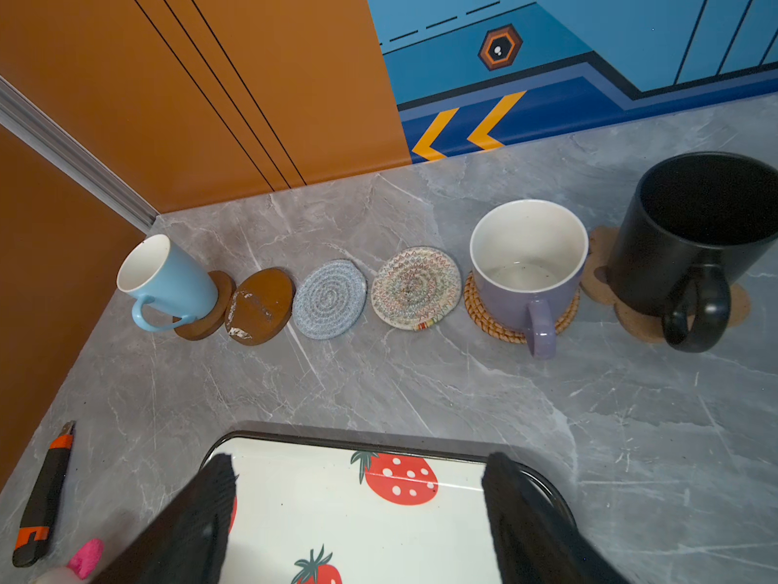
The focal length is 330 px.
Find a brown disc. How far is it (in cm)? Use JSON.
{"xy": [262, 299], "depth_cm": 45.8}
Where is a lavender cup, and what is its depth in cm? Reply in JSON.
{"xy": [528, 248], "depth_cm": 32.2}
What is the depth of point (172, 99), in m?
0.51
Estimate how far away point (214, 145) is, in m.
0.57
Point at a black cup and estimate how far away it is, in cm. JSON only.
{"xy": [713, 205], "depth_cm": 25.3}
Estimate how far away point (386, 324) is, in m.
0.38
